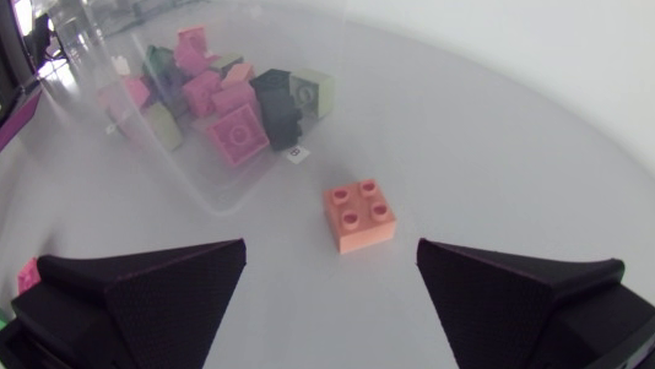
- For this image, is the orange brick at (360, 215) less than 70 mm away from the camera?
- No
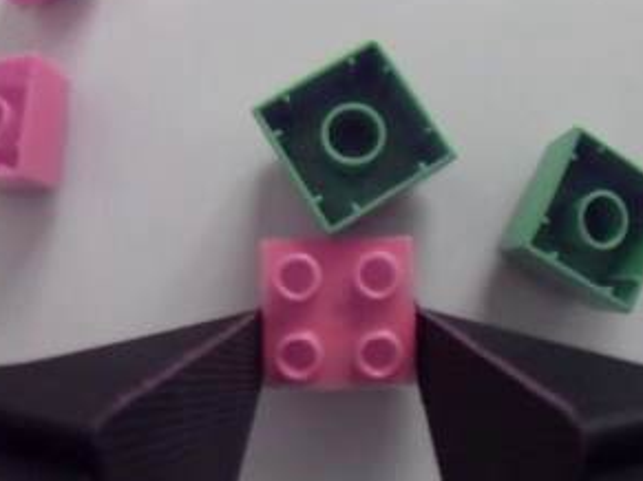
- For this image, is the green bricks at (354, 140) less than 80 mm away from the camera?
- No
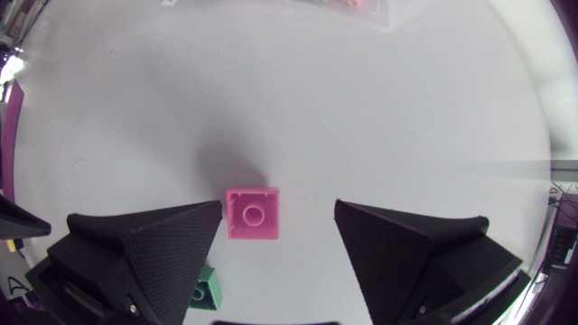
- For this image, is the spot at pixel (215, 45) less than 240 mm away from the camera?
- Yes
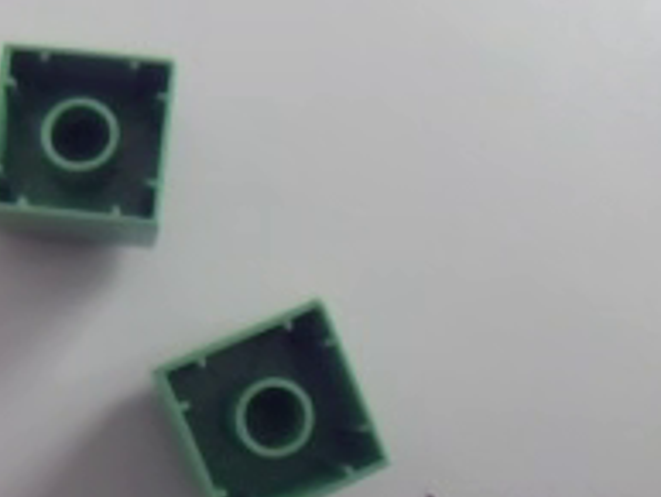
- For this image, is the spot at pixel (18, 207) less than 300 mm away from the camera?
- Yes
